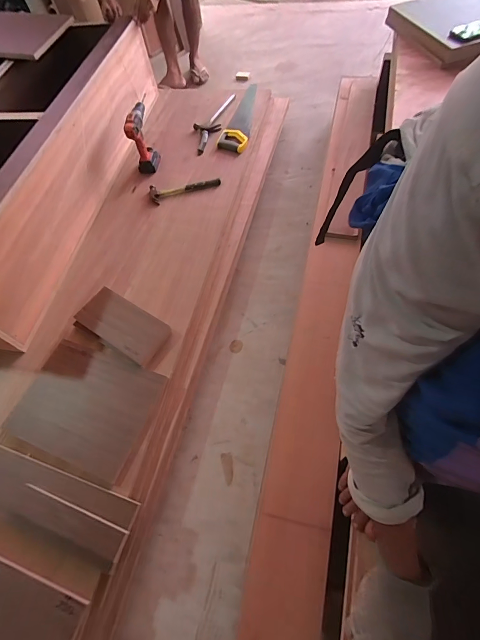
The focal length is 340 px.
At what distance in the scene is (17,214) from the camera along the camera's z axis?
3.266ft

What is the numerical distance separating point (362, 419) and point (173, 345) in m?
0.77

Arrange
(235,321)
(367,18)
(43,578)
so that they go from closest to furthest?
(43,578) → (235,321) → (367,18)

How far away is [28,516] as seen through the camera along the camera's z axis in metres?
0.81

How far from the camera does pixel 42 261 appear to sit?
3.624 feet

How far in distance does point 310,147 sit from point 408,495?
1604mm

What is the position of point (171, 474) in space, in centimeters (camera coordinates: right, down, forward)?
(-19.7, 44.4, 96.8)

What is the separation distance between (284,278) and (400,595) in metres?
1.01

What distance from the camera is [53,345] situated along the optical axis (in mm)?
1093

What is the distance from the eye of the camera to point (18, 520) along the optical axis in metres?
0.81

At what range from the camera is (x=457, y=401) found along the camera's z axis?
21.4 cm

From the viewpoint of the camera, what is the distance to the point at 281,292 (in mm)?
1236

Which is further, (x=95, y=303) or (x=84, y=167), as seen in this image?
(x=84, y=167)

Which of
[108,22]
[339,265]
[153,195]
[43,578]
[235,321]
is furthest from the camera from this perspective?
[108,22]

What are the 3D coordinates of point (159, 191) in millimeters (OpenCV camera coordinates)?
(-333, -532, 1390)

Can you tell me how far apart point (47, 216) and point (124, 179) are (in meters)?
0.45

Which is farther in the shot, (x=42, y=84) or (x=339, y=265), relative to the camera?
(x=42, y=84)

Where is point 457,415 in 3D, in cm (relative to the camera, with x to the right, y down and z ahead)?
(13.8, 6.0, 21.3)

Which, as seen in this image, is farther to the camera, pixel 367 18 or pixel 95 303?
pixel 367 18

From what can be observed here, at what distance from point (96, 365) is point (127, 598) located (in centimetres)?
59.6

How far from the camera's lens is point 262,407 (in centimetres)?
105.4

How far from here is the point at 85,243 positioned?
4.280ft

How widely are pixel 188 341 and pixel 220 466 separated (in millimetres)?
379
